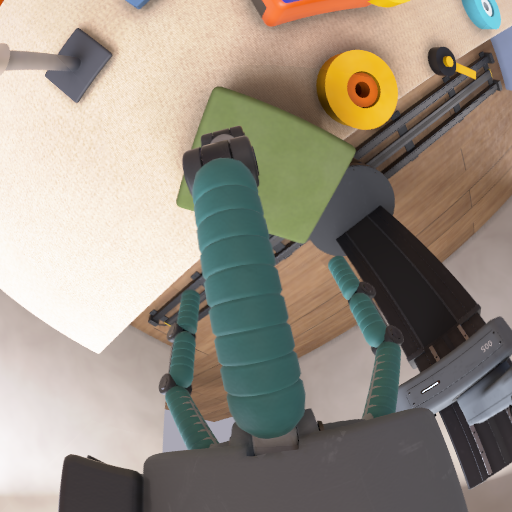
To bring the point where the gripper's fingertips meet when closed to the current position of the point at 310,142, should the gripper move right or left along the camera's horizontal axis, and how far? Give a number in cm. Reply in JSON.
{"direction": "right", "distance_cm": 5.9}

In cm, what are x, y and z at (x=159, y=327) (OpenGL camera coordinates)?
(-70.3, -52.1, -162.4)

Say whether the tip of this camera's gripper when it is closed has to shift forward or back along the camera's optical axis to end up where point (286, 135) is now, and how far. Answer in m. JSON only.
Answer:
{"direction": "forward", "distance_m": 0.049}

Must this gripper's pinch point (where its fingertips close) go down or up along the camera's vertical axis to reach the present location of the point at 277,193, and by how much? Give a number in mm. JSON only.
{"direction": "up", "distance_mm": 60}

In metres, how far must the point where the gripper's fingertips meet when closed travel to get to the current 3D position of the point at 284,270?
1.27

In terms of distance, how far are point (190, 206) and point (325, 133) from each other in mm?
167

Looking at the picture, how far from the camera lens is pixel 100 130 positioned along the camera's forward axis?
0.28 meters

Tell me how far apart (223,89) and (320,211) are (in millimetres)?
175

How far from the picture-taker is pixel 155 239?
1.314 feet

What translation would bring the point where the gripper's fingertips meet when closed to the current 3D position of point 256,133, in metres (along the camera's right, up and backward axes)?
(0.002, 0.113, -0.045)

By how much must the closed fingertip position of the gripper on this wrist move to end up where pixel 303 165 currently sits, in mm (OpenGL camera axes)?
(53, 88, -70)

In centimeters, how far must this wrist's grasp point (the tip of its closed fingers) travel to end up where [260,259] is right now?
13.0

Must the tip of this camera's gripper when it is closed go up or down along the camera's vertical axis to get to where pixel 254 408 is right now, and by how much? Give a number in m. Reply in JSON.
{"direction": "down", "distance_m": 0.036}

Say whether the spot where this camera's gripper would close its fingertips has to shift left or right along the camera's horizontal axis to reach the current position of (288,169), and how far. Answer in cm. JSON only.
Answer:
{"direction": "right", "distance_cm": 3.6}

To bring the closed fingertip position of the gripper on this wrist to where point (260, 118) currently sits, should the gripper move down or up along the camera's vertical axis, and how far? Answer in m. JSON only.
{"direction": "up", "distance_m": 0.126}

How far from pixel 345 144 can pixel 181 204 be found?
0.635 ft

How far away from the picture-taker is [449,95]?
2.730 ft

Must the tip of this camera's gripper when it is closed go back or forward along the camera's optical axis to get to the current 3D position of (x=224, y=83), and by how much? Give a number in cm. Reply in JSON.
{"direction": "forward", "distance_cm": 9.4}

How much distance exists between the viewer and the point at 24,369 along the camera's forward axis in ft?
2.48

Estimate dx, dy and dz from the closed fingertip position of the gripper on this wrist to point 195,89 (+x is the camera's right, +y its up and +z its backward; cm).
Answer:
(-8.1, 21.7, -9.4)
